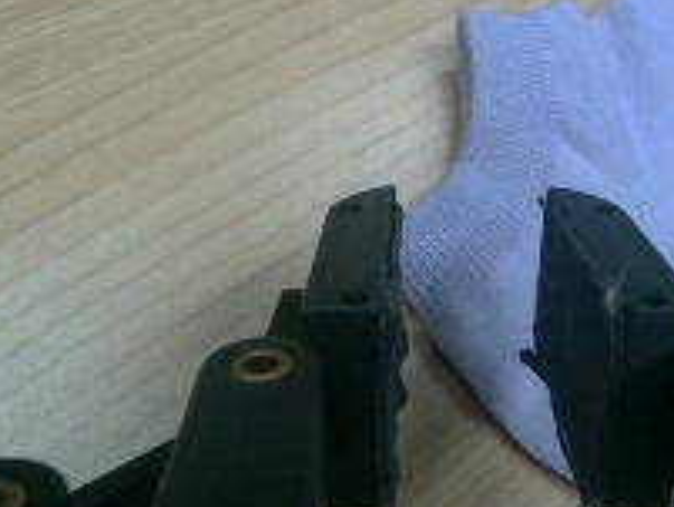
Input: Please report the distance between the lens and the surface at x=417, y=115. Tell me briefly.
Output: In this image, the depth of the surface at x=417, y=115 is roughly 14.7cm.
Input: What's the z-distance of the surface at x=464, y=85 from the camera? Tell me briefly.
Output: The z-distance from the camera to the surface at x=464, y=85 is 14.0cm.
Input: At what distance from the camera does the surface at x=464, y=404 appear? Tell me briefly.
Output: The distance from the camera to the surface at x=464, y=404 is 12.0cm.
Input: Depth to the surface at x=132, y=438, please. Tell me briefly.
Output: The surface at x=132, y=438 is at a depth of 11.5cm.
Input: How much further from the lens than the surface at x=648, y=465 is the surface at x=233, y=263? Tell me briefly.
Output: With the surface at x=648, y=465 set to zero depth, the surface at x=233, y=263 sits at 5.3cm.
Input: How distant is the surface at x=417, y=115 from the surface at x=132, y=438? Tell me briefly.
Output: The 3D distance between the surface at x=132, y=438 and the surface at x=417, y=115 comes to 8.0cm.
Input: Give the depth of the surface at x=461, y=25 relative to the camera. Tell me briefly.
Output: The estimated depth of the surface at x=461, y=25 from the camera is 14.4cm.
